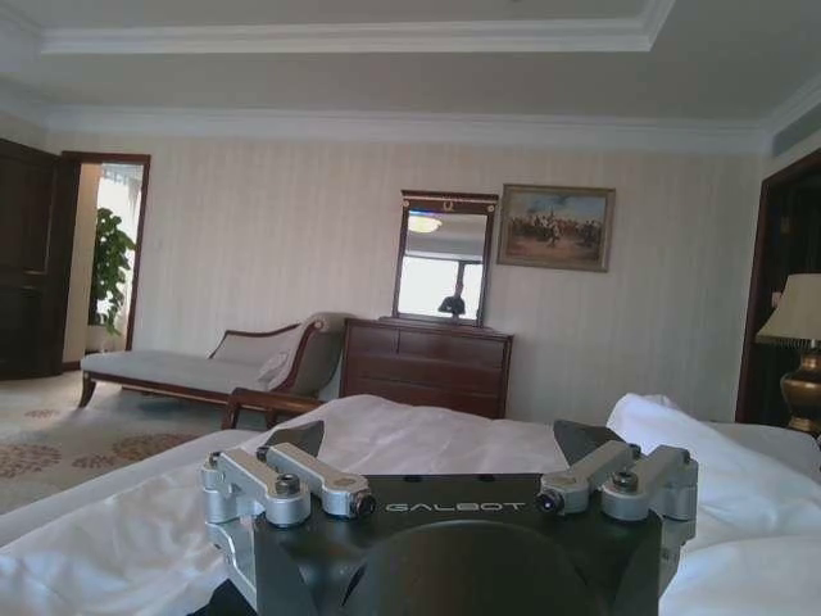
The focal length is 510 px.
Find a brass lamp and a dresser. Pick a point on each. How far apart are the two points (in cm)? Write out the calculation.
Brass lamp: at (793, 326), depth ≈ 217.7 cm
Dresser: at (412, 362), depth ≈ 339.2 cm
Gap across the image ≈ 167.0 cm
Depth gap = 339.2 − 217.7 = 121.5 cm
Total distance = √(gap across the image² + depth gap²) = √(167.0² + 121.5²) = 206.5 cm
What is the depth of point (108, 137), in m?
4.42
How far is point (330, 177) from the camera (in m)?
4.01
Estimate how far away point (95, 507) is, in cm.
75.3
